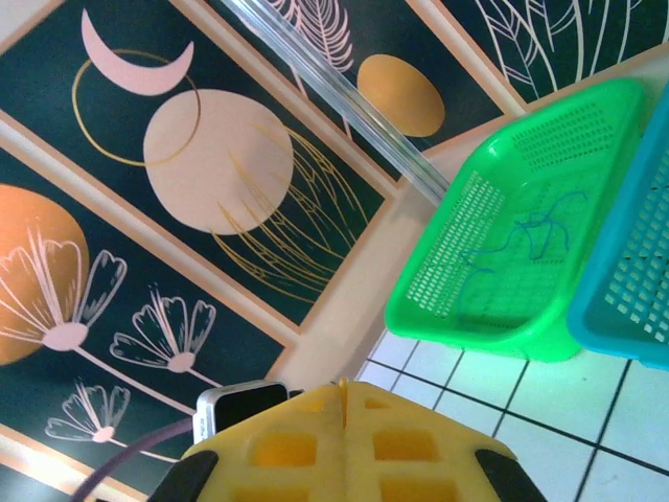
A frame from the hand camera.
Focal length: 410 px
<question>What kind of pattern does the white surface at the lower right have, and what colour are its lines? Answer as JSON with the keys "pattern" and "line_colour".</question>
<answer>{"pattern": "grid of squares", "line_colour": "black"}</answer>
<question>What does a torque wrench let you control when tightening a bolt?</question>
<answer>The amount of torque applied</answer>
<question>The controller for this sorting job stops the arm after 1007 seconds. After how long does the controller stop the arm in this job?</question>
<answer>It stops the arm after 1007 seconds.</answer>
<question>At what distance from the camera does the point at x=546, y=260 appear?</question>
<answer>It's 52.4 centimetres away.</answer>
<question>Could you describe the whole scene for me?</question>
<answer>A yellow gripper reaches in from the bottom of a tilted view, near two plastic containers, one bright green and one blue, on the right. Much of the rest is a dark decorative surface split into panels by pale bands, with plant, circle and crescent artwork.</answer>
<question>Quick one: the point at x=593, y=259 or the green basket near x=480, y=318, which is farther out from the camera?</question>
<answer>The green basket near x=480, y=318.</answer>
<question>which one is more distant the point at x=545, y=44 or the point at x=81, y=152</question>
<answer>I'd go with the point at x=81, y=152.</answer>
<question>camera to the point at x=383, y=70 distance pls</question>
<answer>The camera is 70.2 centimetres from the point at x=383, y=70.</answer>
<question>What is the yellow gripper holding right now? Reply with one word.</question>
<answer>Nothing</answer>
